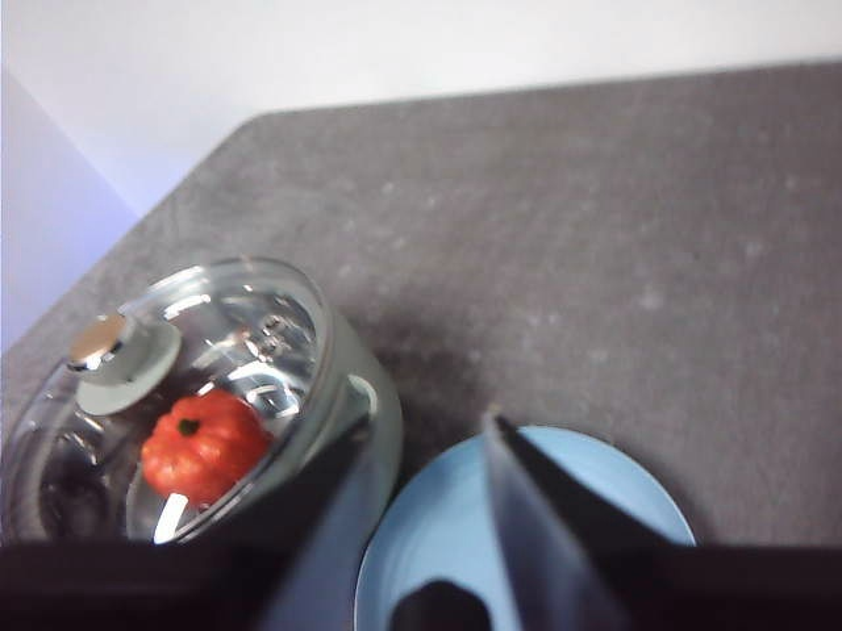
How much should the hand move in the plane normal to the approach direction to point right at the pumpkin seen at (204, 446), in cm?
14.7 cm left / 14.9 cm down
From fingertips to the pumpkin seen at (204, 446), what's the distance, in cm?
30.0 cm
